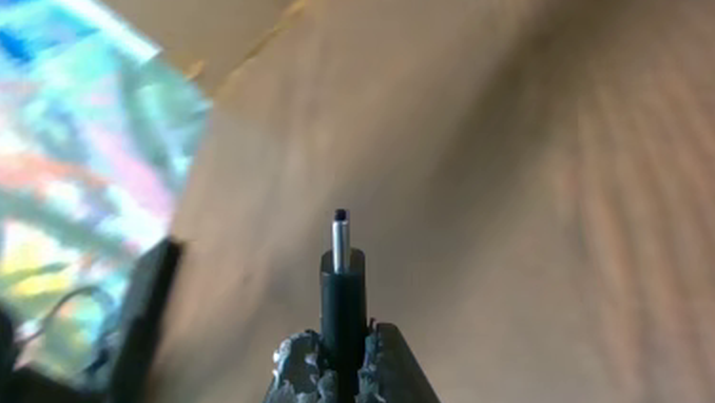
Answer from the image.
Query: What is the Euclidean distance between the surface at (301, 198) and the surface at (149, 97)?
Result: My estimate is 57.7 centimeters.
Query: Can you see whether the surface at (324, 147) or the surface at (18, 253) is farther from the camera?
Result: The surface at (18, 253) is the farther one.
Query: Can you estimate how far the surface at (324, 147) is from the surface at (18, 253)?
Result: My estimate is 98.8 centimeters.
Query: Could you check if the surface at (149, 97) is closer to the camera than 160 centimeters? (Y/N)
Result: Y
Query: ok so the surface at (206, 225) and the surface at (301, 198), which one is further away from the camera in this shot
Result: Farther: the surface at (206, 225)
